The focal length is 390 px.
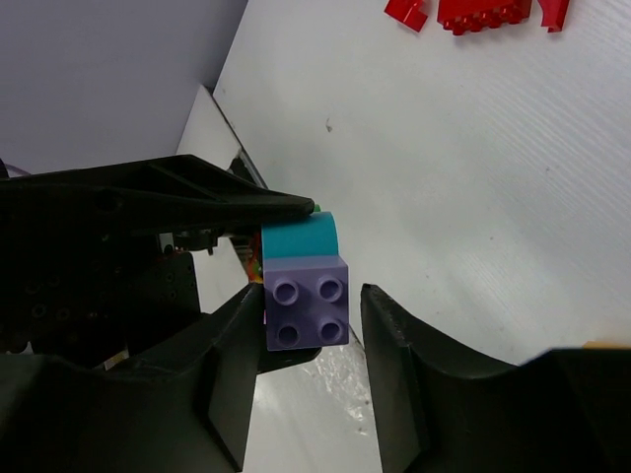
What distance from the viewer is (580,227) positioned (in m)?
0.280

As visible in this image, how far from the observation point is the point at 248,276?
0.598 m

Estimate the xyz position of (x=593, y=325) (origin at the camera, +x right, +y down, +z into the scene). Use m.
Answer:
(0.202, 0.065, 0.276)

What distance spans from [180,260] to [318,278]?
0.324ft

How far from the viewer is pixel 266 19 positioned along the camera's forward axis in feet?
1.832

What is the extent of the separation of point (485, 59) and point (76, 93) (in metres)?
0.603

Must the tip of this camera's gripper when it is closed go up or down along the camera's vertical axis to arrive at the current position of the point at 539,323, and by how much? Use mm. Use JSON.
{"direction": "down", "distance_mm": 49}

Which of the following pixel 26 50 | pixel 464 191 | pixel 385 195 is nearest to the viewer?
pixel 464 191

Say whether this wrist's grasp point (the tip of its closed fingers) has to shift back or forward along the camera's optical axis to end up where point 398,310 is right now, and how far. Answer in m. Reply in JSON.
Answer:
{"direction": "back", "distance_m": 0.040}

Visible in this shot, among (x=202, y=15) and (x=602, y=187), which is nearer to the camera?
(x=602, y=187)

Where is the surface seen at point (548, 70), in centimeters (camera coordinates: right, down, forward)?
(18.0, -12.5, 29.1)

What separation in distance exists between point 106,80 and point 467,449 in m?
0.727

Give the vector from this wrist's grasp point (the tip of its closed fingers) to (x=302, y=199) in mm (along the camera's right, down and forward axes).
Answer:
(-4, -36, 20)

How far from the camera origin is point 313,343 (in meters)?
0.146

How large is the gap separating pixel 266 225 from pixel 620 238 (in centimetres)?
25.0

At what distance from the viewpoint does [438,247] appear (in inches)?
14.43

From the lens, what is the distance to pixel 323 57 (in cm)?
47.2

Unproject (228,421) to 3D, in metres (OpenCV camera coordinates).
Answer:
(-0.020, 0.045, 0.092)

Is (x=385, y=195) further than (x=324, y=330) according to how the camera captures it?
Yes

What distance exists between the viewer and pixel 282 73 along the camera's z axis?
534 mm

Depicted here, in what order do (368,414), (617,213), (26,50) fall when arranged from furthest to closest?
1. (26,50)
2. (368,414)
3. (617,213)

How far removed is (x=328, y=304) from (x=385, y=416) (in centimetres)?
5.1

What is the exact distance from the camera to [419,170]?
14.90 inches

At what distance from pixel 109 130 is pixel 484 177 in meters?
0.639

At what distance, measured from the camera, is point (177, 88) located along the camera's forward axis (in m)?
0.690

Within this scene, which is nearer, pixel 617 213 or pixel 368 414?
pixel 617 213

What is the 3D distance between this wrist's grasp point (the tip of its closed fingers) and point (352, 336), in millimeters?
323
